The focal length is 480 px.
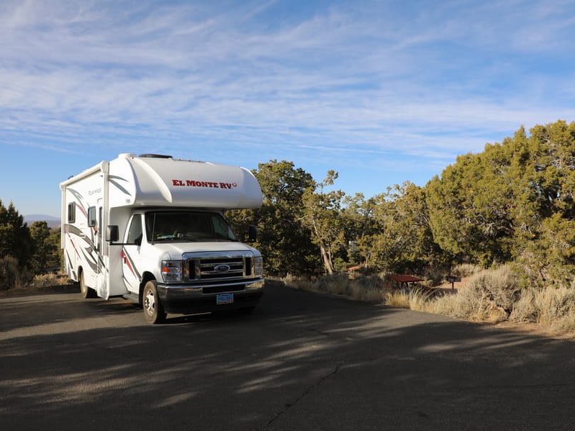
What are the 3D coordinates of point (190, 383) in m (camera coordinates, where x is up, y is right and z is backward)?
(-1.94, -1.12, -5.49)

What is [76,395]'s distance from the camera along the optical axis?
513cm

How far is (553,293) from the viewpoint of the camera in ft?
30.1

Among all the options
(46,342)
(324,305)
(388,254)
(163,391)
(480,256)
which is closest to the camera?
(163,391)

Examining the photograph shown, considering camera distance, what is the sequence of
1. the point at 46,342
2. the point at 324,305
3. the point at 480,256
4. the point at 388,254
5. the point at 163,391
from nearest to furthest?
the point at 163,391, the point at 46,342, the point at 324,305, the point at 480,256, the point at 388,254

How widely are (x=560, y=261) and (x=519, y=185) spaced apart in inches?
89.4

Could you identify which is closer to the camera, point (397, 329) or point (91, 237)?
point (397, 329)

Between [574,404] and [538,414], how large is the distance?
0.53 m

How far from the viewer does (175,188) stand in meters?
9.70

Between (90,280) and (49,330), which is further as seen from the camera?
(90,280)

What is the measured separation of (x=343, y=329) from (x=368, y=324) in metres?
0.59

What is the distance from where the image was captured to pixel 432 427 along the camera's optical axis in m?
4.23

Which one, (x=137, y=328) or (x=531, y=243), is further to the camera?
(x=531, y=243)

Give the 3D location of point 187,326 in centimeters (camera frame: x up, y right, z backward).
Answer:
(-208, -188, -895)

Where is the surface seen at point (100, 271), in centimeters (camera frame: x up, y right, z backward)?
(-131, -437, -1112)

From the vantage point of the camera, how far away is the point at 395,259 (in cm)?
2189

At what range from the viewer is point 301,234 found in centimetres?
2789

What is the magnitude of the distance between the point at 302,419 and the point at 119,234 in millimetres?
7271

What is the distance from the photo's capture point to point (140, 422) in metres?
4.37

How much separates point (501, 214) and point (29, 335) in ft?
42.7

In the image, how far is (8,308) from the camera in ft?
37.6

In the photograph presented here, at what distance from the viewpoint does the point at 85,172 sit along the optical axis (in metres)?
12.1

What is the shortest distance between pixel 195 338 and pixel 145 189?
329cm
